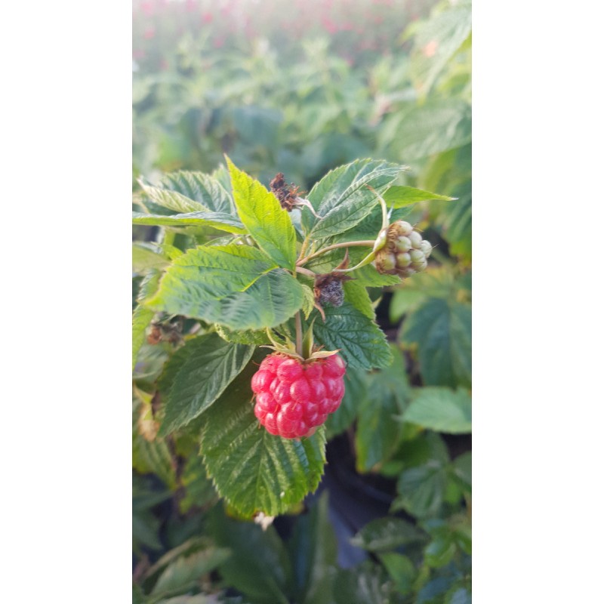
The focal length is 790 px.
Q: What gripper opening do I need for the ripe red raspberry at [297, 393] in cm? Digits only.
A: 2.0
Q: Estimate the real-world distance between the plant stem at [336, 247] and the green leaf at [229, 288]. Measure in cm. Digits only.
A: 3.0
